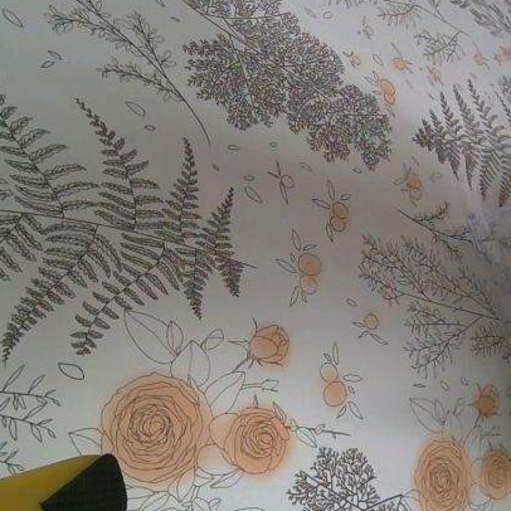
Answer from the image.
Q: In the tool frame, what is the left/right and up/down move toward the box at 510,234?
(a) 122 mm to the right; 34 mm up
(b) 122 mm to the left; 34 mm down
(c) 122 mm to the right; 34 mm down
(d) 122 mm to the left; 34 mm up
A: (c) 122 mm to the right; 34 mm down
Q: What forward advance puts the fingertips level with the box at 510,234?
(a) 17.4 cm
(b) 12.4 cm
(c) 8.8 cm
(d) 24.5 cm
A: (d) 24.5 cm
